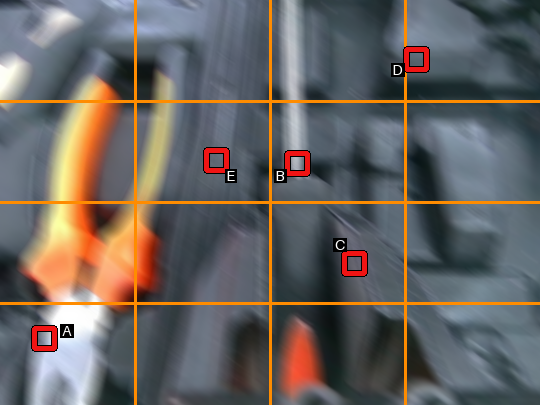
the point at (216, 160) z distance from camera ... 11.0 cm
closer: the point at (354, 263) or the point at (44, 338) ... the point at (354, 263)
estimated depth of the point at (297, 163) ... 11.1 cm
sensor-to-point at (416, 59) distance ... 12.1 cm
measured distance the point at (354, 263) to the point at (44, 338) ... 9.7 cm
